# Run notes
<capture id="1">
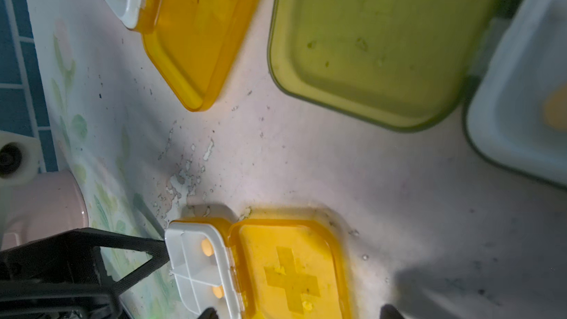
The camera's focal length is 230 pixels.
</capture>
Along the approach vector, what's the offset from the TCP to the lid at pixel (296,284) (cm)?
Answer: approx. 3.0 cm
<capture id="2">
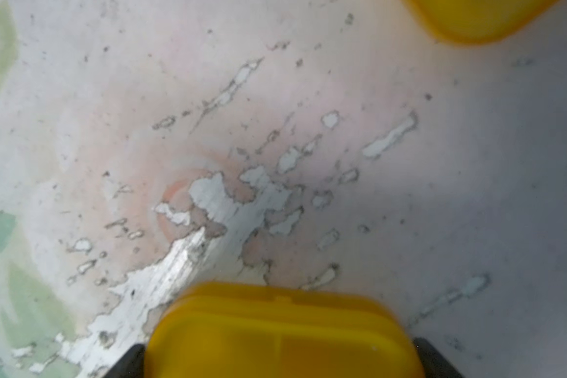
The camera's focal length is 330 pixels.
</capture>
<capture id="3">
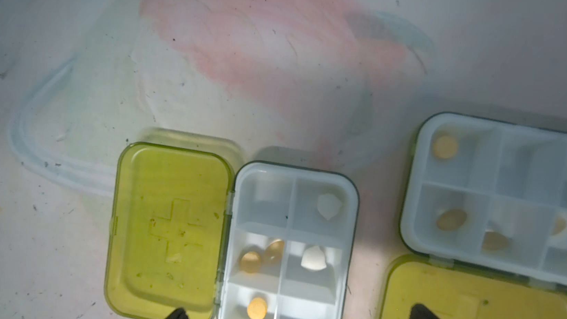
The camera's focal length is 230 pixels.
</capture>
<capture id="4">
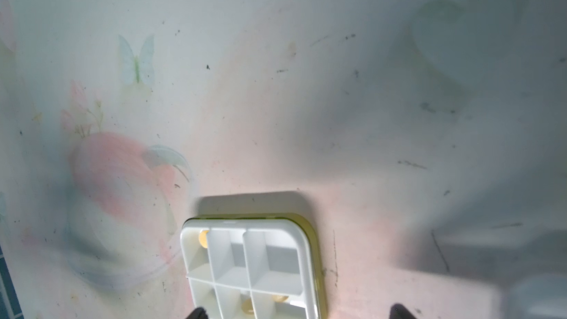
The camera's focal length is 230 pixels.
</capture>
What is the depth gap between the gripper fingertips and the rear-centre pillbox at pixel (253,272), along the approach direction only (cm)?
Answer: approx. 3.9 cm
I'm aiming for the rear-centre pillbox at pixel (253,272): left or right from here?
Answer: left
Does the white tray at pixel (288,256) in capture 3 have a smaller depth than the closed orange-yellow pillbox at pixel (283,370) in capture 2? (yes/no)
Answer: no
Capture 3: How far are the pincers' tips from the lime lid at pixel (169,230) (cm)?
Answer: approx. 9.9 cm
